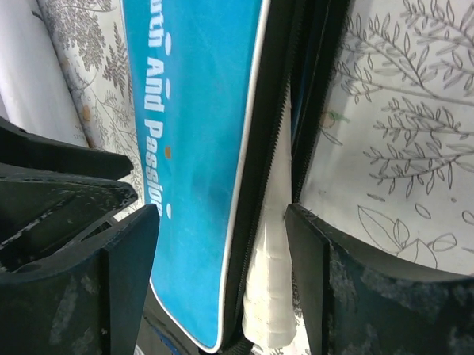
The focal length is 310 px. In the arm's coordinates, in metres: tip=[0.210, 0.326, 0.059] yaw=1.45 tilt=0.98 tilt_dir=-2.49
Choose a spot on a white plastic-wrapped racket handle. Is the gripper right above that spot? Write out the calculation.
White plastic-wrapped racket handle: pixel (269, 313)
Spot straight below the gripper: (224, 210)
Error right in the image ≈ 0.019 m
Error up in the image ≈ -0.055 m
Image right, in the arm's axes = (cos(yaw), sin(yaw)) = (cos(1.45), sin(1.45)) = (0.121, 0.993)
Image up, in the arm's axes = (-sin(yaw), cos(yaw)) = (-0.993, 0.121)
Move = error right * image right + error up * image up = 0.019 * (0.121, 0.993) + (-0.055) * (-0.993, 0.121) = (0.057, 0.012) m
Target = tip + move = (0.210, 0.326) + (0.057, 0.012) = (0.267, 0.338) m
Length of the move = sqrt(0.057^2 + 0.012^2) = 0.058 m
Lined up (within 0.02 m)? 0.058 >= 0.02, so no
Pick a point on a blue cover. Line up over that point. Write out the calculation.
Blue cover: pixel (191, 28)
Spot straight below the gripper: (224, 210)
Error right in the image ≈ -0.021 m
Error up in the image ≈ 0.086 m
Image right, in the arm's axes = (cos(yaw), sin(yaw)) = (cos(1.45), sin(1.45)) = (0.121, 0.993)
Image up, in the arm's axes = (-sin(yaw), cos(yaw)) = (-0.993, 0.121)
Move = error right * image right + error up * image up = -0.021 * (0.121, 0.993) + 0.086 * (-0.993, 0.121) = (-0.088, -0.010) m
Target = tip + move = (0.210, 0.326) + (-0.088, -0.010) = (0.122, 0.316) m
Length of the move = sqrt((-0.088)^2 + (-0.010)^2) = 0.089 m
Lined up to begin with (within 0.02 m)? 0.089 >= 0.02, so no
